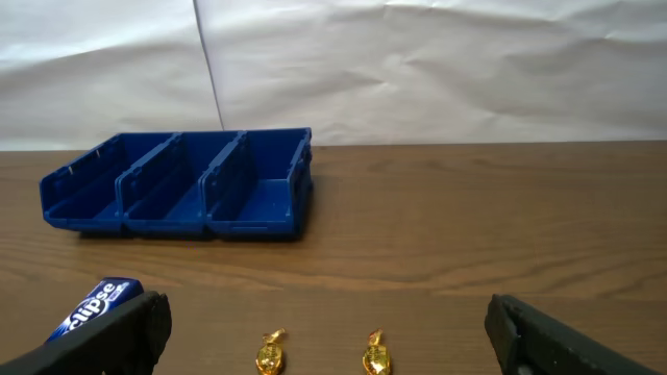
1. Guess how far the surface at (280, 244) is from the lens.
390 mm
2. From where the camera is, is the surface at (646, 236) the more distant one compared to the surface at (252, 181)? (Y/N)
N
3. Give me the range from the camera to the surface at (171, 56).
555 mm
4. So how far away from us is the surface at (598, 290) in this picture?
307 mm
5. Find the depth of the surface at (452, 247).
368 mm
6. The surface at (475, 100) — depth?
565 mm
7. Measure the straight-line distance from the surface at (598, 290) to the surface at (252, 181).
414 mm
